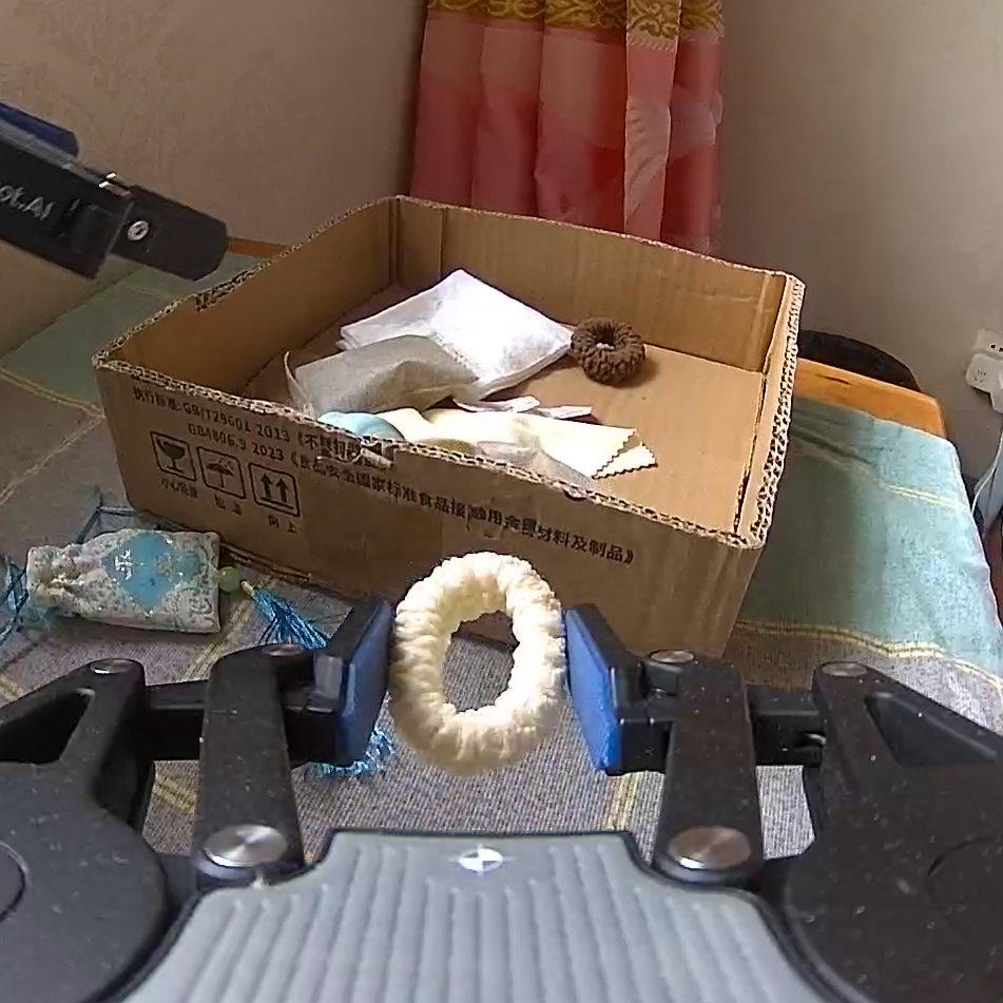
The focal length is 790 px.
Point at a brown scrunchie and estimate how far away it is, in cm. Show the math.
Location: (609, 348)
Edges: (571, 345), (645, 357)
Size in pixels = √((645 - 571)² + (357 - 345)²) = 75 px
Real size ≈ 4.1 cm
Depth = focal length × real size / size in pixels = 790 × 4.1 / 75 = 43.2 cm
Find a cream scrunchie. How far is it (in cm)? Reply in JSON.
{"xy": [467, 586], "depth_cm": 14.5}
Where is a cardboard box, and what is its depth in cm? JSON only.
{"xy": [210, 439], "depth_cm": 27.2}
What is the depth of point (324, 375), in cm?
35.0
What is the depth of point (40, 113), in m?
0.408
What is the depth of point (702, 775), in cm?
6.8
